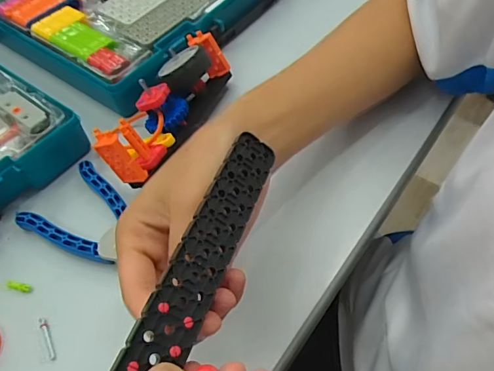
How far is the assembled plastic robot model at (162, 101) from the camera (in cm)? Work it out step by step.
Edge pixels: (222, 51), (109, 167)
Real size ≈ 13.5 cm
Size in pixels = √((222 − 109)² + (167 − 51)²) = 162 px
Focal length ≈ 430 px
Depth = focal length × real size / size in pixels = 430 × 13.5 / 162 = 35.8 cm
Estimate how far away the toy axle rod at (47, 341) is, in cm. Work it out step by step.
Edge pixels: (42, 318), (53, 361)
Real size ≈ 3.0 cm
Size in pixels = √((53 − 42)² + (361 − 318)²) = 44 px
Depth = focal length × real size / size in pixels = 430 × 3.0 / 44 = 29.3 cm
